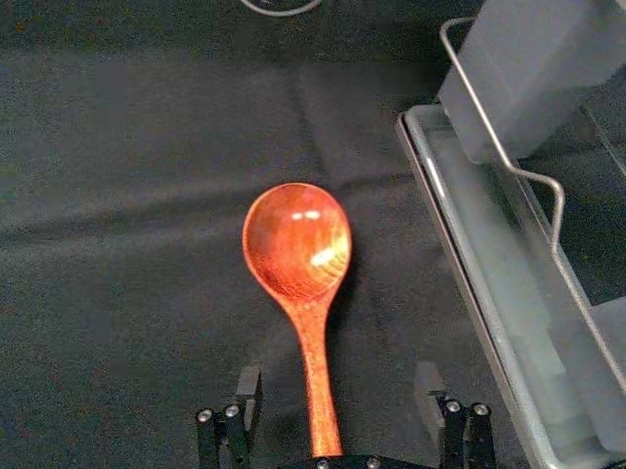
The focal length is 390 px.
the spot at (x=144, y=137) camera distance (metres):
0.257
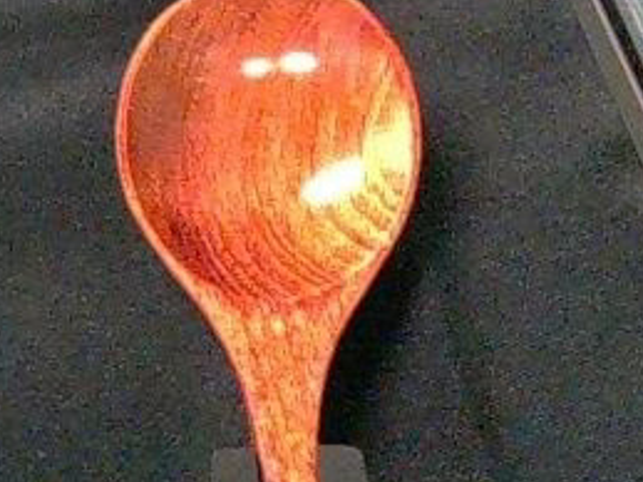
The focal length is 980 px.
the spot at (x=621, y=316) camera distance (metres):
0.217
